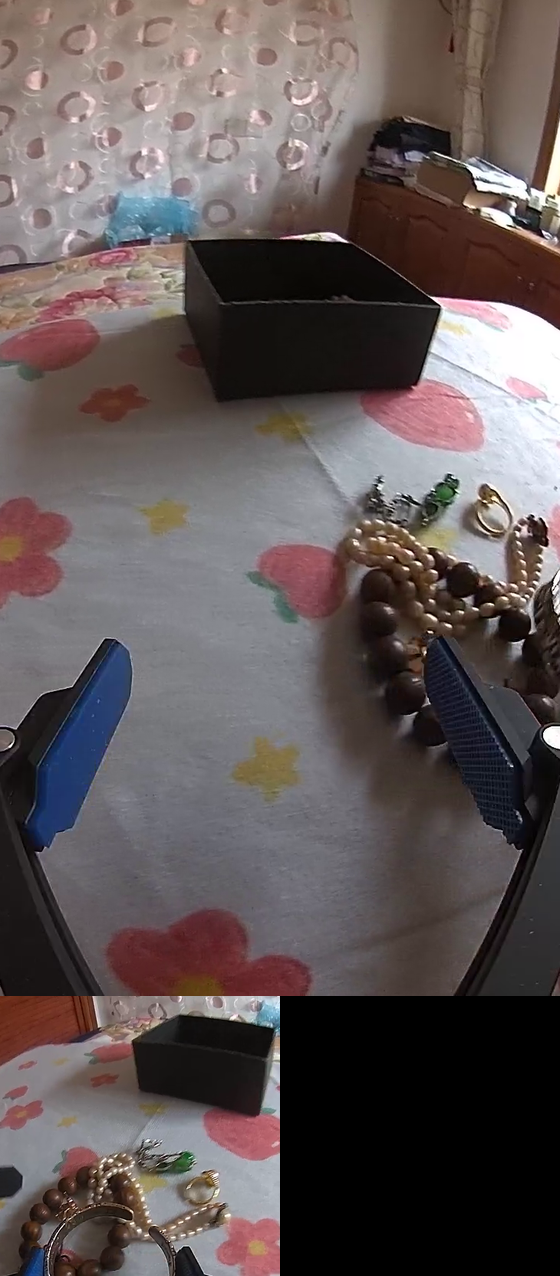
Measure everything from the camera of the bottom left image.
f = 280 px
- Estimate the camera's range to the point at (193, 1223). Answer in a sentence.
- The range from the camera to the point at (193, 1223) is 15.3 cm.
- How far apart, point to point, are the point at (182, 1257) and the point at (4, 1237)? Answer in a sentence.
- Measured in 3D, the distance from the point at (182, 1257) to the point at (4, 1237) is 12.2 cm.
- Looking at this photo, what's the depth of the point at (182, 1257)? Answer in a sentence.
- Measured from the camera, the point at (182, 1257) is 10.0 cm away.
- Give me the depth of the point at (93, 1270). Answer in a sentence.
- The image puts the point at (93, 1270) at a depth of 12.7 cm.
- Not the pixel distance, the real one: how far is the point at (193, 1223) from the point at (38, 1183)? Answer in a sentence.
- The real-world distance between the point at (193, 1223) and the point at (38, 1183) is approximately 11.6 cm.
